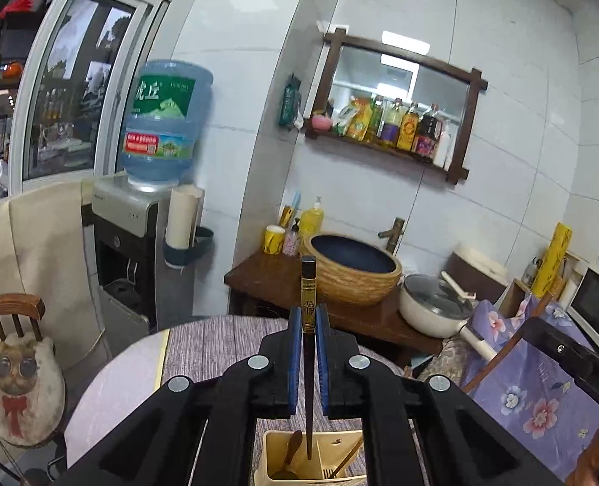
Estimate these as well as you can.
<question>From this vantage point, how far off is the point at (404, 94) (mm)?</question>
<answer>934 mm</answer>
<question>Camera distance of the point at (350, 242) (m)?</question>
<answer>1.077 m</answer>
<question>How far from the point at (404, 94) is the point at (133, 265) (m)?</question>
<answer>1.258 m</answer>
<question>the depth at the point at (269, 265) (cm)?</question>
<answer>100.5 cm</answer>
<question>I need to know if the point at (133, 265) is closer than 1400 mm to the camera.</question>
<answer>yes</answer>
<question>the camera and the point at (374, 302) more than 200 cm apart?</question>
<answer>no</answer>
